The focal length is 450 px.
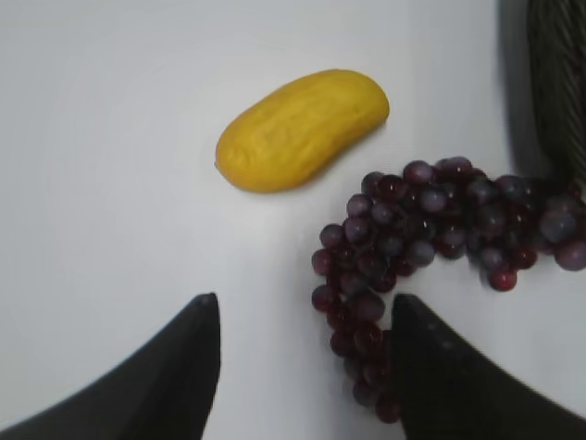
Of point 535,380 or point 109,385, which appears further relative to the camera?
point 535,380

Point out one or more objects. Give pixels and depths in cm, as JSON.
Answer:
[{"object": "pale yellow squash-like fruit", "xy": [302, 130], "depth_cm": 28.7}, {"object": "basket", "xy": [558, 81], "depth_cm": 26.5}]

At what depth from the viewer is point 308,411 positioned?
0.333 meters

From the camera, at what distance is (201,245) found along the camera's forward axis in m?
0.332

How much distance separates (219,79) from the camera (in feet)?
1.095

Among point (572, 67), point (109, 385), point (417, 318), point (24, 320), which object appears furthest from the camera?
point (24, 320)

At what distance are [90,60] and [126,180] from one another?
91mm

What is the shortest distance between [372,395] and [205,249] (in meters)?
0.151

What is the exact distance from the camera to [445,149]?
1.106ft

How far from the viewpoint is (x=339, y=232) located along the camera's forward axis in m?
0.311

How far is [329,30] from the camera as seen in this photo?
1.103ft

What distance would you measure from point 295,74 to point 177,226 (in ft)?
0.464

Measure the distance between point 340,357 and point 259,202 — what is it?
126 millimetres

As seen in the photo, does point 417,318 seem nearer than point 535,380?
Yes

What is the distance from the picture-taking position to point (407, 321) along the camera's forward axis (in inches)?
4.03

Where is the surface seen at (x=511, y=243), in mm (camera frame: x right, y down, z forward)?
(144, 15, 302)

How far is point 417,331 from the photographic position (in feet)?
0.319

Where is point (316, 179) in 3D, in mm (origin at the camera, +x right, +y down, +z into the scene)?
(17, -30, 335)
